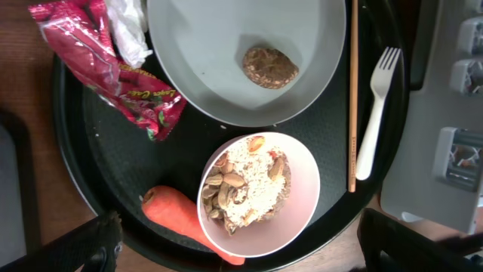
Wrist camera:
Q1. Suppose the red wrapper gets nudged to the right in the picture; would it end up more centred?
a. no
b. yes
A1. b

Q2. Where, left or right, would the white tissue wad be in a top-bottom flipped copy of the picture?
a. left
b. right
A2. a

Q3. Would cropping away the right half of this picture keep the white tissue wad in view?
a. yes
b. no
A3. a

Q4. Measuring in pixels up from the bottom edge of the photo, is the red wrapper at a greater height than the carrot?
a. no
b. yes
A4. b

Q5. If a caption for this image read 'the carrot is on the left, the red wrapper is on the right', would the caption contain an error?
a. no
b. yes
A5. b

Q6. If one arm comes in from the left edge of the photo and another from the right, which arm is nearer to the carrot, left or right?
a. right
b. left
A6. b

